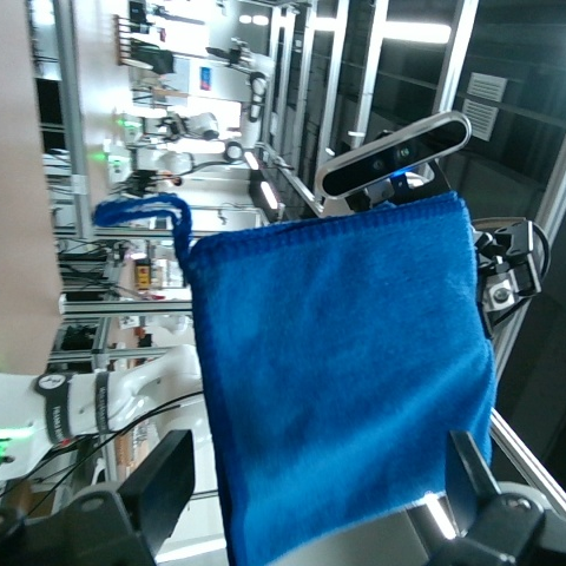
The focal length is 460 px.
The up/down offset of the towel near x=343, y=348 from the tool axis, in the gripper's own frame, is 3 cm up.
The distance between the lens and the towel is 20 cm.
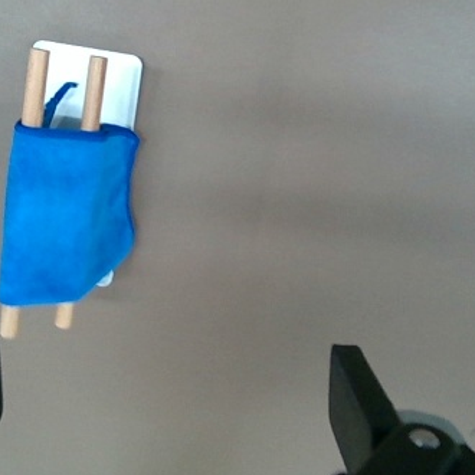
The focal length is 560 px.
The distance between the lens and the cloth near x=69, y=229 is 47 cm.
